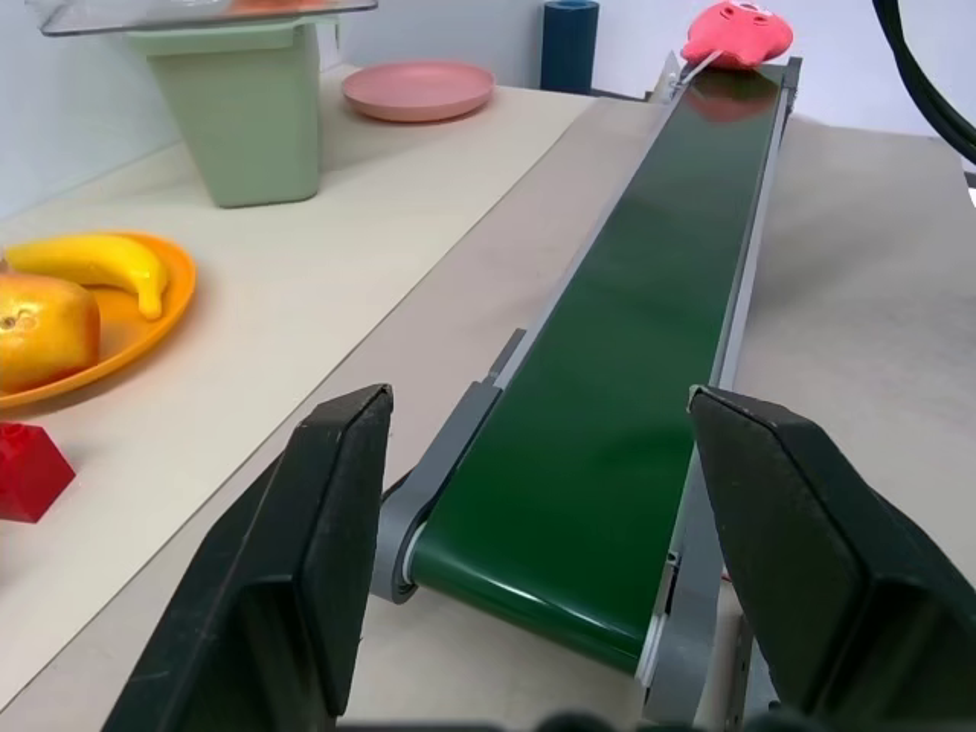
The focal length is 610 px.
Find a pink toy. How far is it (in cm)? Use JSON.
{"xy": [740, 31], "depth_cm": 59.4}
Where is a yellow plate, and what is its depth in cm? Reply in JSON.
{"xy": [130, 336], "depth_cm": 38.4}
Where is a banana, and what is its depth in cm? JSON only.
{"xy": [113, 260], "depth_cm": 40.7}
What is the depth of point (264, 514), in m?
0.067
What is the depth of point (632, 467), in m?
0.216
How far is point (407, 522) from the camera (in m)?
0.198
